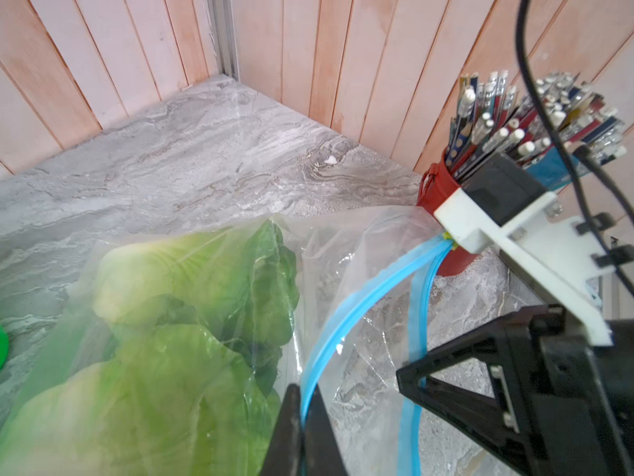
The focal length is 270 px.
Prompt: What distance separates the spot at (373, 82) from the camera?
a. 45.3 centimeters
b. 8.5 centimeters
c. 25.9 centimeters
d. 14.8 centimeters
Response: a.

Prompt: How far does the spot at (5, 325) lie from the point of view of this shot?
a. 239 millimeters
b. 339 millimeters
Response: a.

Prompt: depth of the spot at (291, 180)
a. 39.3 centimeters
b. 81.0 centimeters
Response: a.

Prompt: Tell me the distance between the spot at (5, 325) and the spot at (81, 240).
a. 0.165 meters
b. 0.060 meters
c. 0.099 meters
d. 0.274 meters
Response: c.

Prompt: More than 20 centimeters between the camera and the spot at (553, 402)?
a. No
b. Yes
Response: a.

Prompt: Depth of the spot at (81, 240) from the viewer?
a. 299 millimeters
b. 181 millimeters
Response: a.

